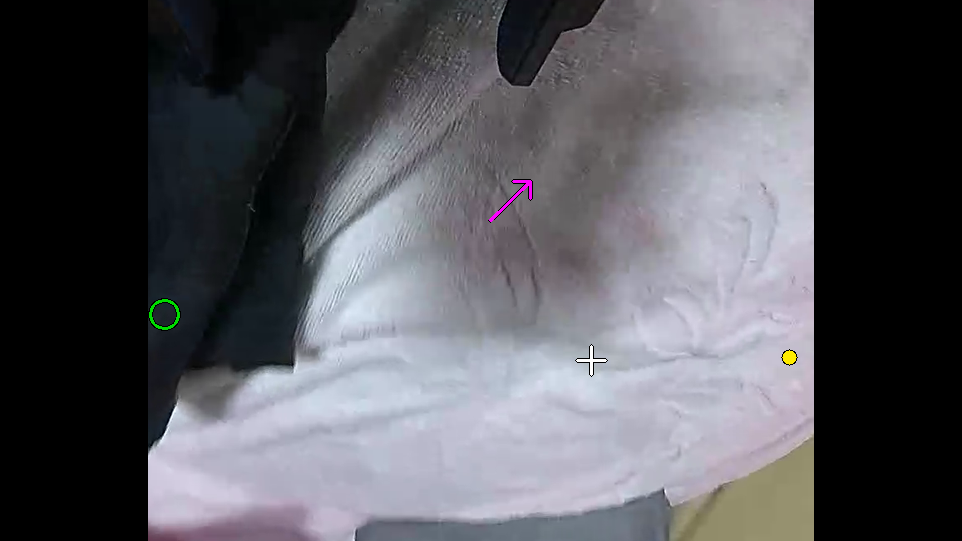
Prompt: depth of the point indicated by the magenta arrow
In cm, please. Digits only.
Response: 17.5

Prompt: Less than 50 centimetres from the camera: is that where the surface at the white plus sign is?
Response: yes

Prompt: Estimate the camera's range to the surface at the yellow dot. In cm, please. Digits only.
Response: 25.1

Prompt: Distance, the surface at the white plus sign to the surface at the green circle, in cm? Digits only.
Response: 18.3

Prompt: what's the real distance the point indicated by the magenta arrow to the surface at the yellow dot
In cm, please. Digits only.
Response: 19.6

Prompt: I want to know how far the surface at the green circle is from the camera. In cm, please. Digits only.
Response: 12.8

